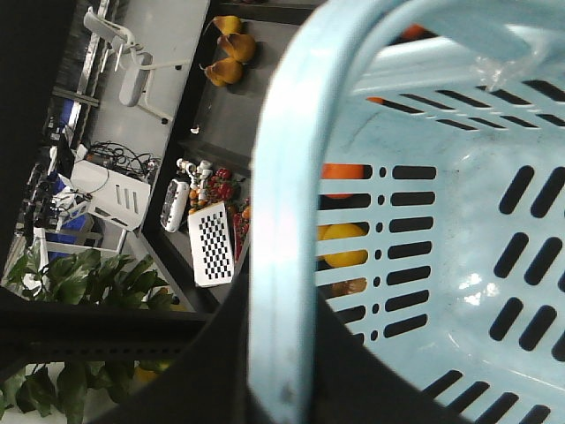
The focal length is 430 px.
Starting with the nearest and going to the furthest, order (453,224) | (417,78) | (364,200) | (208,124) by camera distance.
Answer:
1. (417,78)
2. (364,200)
3. (453,224)
4. (208,124)

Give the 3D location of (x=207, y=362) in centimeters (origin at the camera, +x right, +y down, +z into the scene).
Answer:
(-1.1, 2.9, 7.6)

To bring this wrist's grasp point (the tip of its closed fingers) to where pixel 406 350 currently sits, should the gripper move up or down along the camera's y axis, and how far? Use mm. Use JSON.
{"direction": "down", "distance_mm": 72}

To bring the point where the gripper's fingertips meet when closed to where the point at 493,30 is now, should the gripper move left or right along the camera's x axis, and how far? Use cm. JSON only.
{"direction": "right", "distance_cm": 6.2}

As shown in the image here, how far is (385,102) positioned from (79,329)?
0.729 metres

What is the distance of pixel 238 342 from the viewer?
8.3 cm

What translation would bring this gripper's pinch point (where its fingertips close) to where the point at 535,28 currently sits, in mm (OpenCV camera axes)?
(77, -79, 8)

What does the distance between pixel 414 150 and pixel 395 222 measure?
0.048 m

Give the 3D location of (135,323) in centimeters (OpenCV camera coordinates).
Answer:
(-25.9, 24.5, 83.4)

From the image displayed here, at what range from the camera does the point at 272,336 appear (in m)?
0.078

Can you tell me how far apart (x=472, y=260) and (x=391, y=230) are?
0.197 ft

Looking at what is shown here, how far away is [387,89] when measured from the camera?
0.622 ft

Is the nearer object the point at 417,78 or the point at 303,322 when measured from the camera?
the point at 303,322

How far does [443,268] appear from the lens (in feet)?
0.996

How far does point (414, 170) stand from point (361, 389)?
235mm

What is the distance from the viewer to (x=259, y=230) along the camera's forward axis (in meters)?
0.080

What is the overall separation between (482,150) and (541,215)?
52 mm

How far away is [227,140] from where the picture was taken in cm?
129.6

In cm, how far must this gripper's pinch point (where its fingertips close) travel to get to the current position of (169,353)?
74.6

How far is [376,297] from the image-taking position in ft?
0.896

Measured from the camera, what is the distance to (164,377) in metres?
0.074

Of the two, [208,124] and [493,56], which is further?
[208,124]

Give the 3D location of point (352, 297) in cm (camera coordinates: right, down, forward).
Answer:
(4.8, 6.2, 26.2)

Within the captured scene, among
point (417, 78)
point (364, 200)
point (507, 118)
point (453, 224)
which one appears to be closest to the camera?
point (417, 78)

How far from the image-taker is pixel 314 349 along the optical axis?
81mm

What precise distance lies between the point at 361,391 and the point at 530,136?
24.7 centimetres

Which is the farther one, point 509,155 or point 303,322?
point 509,155
